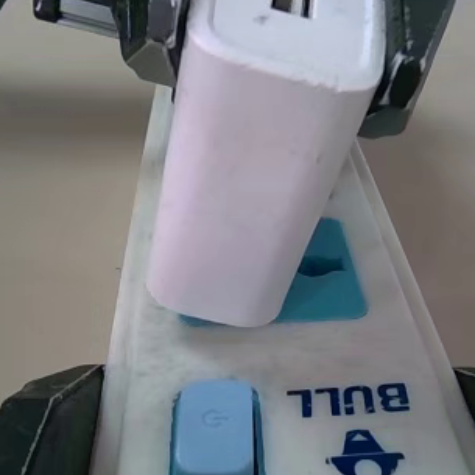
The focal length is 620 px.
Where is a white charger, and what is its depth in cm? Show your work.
Location: (271, 144)
Endpoints: (173, 117), (349, 148)
Apparent size = √((349 - 173)² + (148 - 117)²) = 179 px
Real size ≈ 2.3 cm
Distance = focal length × real size / apparent size = 620 × 2.3 / 179 = 8.0 cm
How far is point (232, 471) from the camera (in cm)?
7.9
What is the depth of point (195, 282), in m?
0.094
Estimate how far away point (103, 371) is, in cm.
9.7
